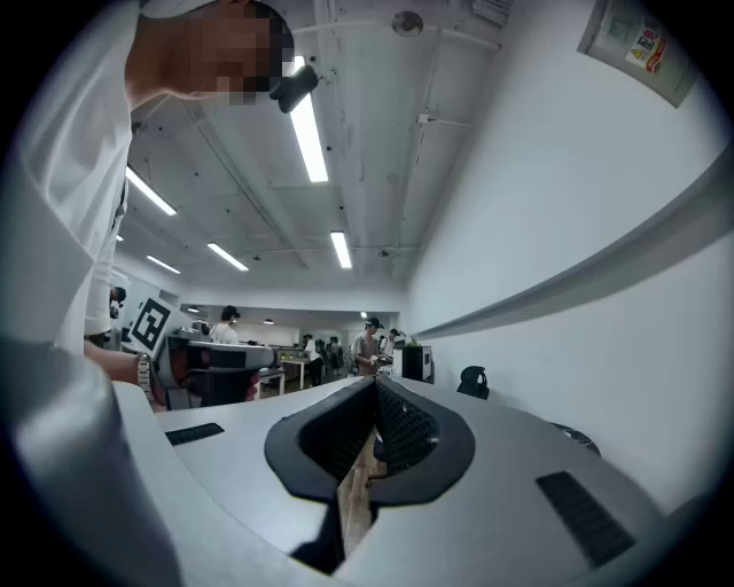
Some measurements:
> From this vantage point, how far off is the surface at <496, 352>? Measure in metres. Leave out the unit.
1.23
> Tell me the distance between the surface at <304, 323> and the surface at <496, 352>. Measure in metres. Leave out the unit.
4.76
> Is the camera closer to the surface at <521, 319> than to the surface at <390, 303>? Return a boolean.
true
